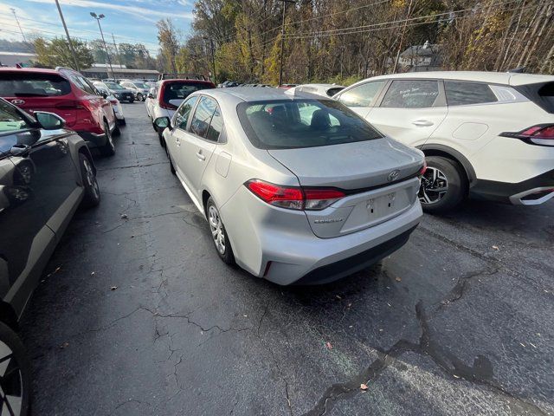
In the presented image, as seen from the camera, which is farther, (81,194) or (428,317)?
(81,194)

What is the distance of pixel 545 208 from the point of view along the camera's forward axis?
3967 millimetres

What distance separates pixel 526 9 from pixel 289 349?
14.1 meters

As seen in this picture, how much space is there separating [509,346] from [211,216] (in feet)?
8.75

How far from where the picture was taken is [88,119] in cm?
501

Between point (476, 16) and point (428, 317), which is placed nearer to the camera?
point (428, 317)

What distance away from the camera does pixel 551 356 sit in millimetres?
1875

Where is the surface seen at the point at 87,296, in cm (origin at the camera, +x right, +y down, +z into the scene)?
(-164, 77, 233)

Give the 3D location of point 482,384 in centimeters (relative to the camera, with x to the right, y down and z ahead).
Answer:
(130, 112, 170)

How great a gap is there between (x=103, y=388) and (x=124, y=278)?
3.53ft

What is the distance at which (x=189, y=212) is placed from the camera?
12.5 feet

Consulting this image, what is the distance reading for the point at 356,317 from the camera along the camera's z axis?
217cm

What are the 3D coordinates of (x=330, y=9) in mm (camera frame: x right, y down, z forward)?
(3939, -14636, 19859)

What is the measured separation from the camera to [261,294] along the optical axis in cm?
239

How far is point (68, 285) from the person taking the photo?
8.02ft

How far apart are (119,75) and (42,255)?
314ft

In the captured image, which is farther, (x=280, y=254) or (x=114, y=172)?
(x=114, y=172)

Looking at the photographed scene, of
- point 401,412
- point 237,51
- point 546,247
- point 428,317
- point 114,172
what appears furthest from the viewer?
point 237,51

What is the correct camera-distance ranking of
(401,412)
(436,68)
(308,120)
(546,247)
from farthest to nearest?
(436,68) > (546,247) > (308,120) > (401,412)

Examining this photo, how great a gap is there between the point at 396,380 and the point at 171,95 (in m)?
7.81

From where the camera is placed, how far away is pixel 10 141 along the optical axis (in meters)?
1.97

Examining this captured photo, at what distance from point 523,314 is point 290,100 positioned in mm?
2781

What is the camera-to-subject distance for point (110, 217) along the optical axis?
12.0 ft
